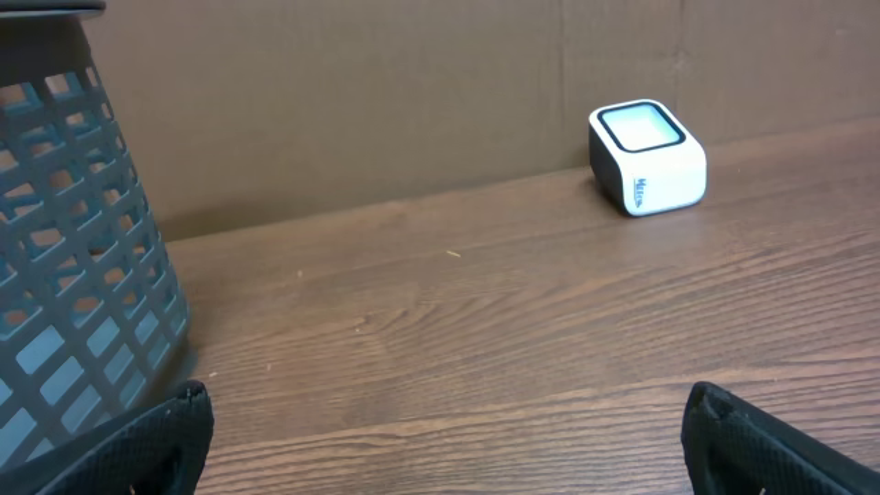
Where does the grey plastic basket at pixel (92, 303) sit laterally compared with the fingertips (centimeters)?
Left by 22.1 cm.
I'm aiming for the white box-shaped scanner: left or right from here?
Right.
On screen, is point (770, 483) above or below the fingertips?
Below.
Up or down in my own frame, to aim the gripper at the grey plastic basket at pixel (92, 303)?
Down.
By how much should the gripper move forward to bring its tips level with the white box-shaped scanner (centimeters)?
39.0 cm.
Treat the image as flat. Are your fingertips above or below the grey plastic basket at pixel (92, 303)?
Below.
